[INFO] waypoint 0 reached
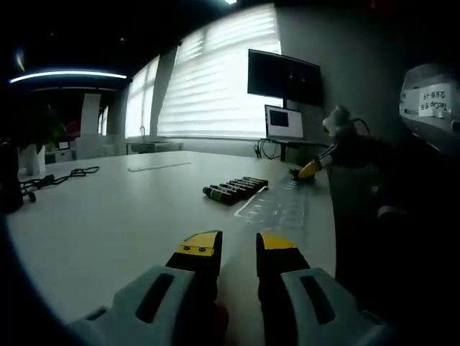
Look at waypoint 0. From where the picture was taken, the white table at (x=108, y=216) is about eight inches away.
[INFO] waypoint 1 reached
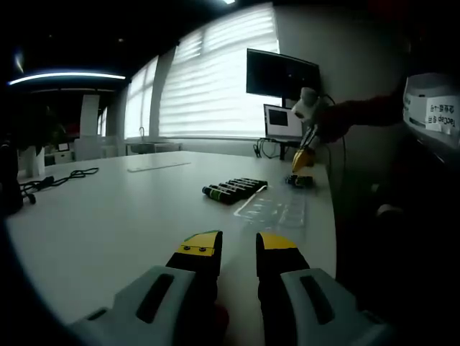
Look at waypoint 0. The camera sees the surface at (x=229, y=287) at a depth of four inches.
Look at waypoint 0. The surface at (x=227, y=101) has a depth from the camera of sixty-one inches.
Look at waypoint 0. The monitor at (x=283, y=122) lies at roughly forty-two inches from the camera.
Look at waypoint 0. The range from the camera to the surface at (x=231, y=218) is nine inches.
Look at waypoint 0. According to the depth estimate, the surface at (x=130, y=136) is one hundred twenty-seven inches from the camera.
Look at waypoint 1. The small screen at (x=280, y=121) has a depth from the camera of forty-one inches.
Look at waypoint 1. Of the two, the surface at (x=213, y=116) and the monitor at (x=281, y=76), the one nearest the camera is the monitor at (x=281, y=76).
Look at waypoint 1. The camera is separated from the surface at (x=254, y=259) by five inches.
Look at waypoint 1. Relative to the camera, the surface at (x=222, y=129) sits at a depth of sixty-six inches.
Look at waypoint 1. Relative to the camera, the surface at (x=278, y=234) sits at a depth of seven inches.
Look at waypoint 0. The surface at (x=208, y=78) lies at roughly sixty-five inches from the camera.
